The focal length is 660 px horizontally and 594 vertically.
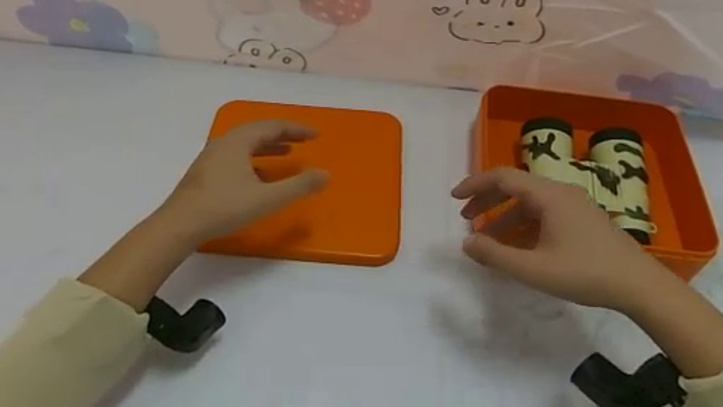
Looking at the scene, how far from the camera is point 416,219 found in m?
0.61

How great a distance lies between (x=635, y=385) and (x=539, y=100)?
30.1 centimetres

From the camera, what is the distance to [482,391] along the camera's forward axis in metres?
0.50

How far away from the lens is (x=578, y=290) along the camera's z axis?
40.6 cm

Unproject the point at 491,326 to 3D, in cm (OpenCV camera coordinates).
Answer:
(9.9, 10.2, 53.5)

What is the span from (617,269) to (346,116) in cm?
32.0

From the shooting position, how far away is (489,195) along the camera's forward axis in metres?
0.48

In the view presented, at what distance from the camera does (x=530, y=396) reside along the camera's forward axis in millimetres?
506

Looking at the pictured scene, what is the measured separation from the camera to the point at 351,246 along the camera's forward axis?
1.840 feet

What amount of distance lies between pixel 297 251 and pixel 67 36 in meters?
0.38

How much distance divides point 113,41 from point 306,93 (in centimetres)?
21.7

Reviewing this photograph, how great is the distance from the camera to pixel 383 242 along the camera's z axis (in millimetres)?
567

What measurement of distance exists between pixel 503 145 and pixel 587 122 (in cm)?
8.3

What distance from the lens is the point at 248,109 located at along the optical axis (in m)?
0.65

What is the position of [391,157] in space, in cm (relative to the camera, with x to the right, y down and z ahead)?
(2.7, -4.7, 60.9)

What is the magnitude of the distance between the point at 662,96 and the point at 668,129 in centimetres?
7.0

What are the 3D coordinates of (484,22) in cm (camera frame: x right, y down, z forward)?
(11.6, -18.5, 59.3)

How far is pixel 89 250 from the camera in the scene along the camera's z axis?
0.55m
